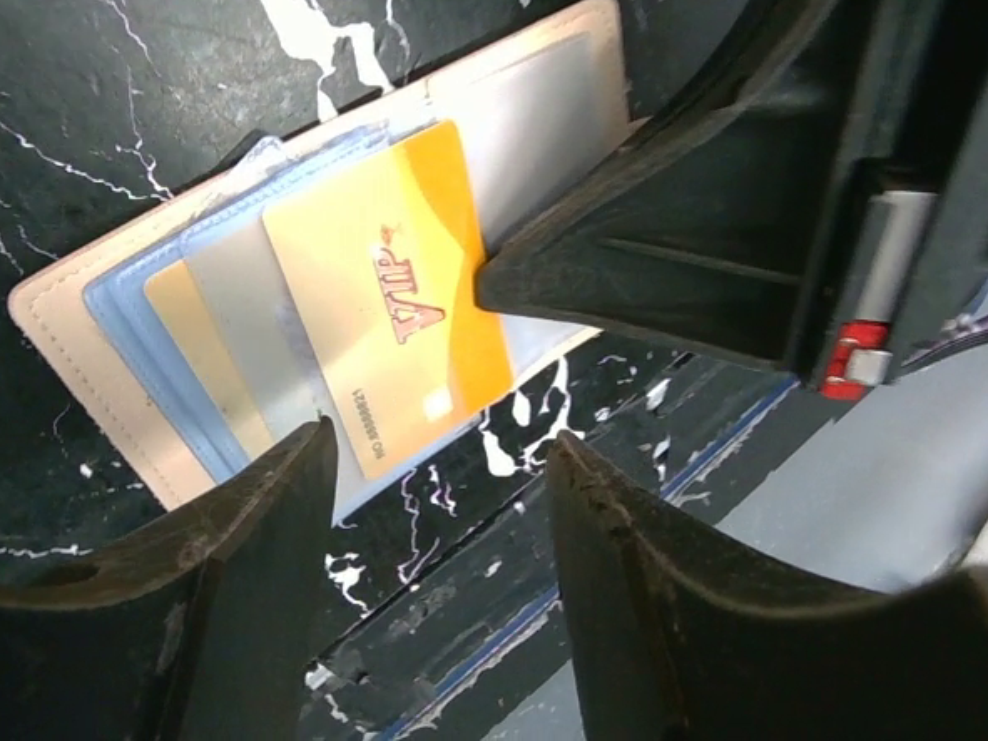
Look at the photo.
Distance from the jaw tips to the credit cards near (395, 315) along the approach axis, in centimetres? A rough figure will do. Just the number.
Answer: 4
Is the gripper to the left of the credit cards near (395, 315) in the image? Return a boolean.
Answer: false
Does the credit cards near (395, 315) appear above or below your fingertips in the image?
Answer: above
